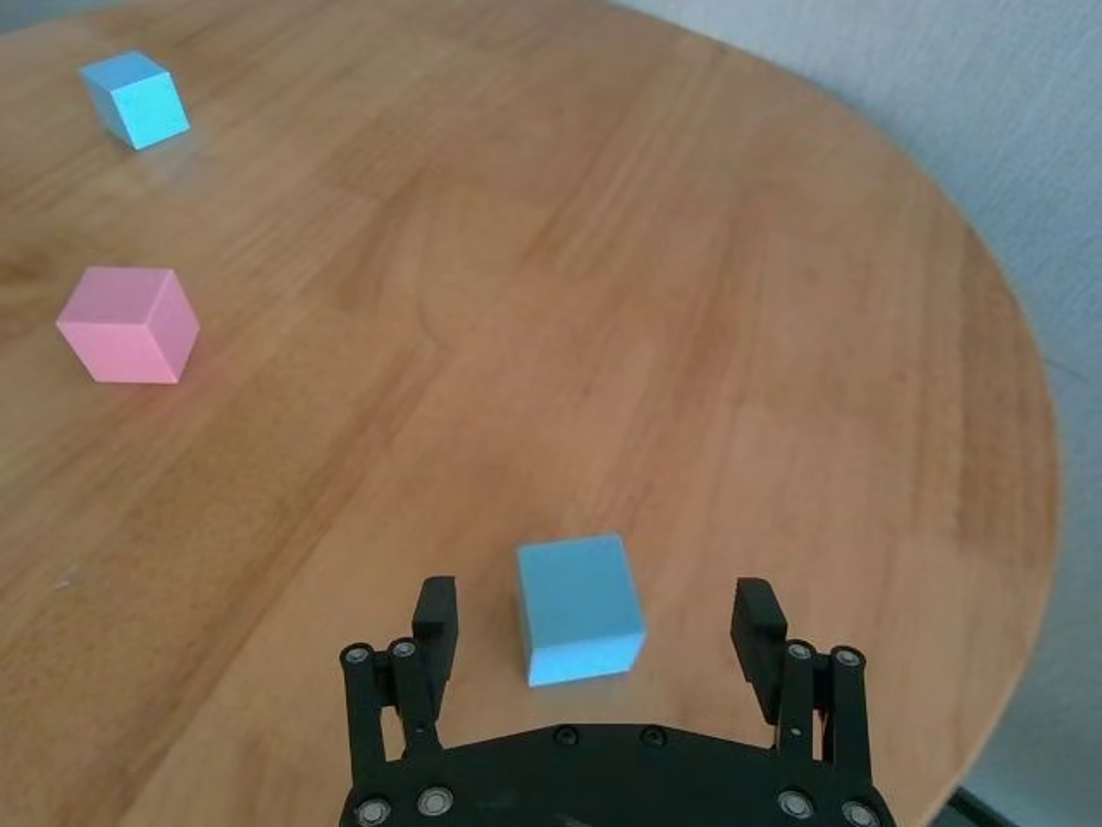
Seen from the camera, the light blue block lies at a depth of 7 inches.
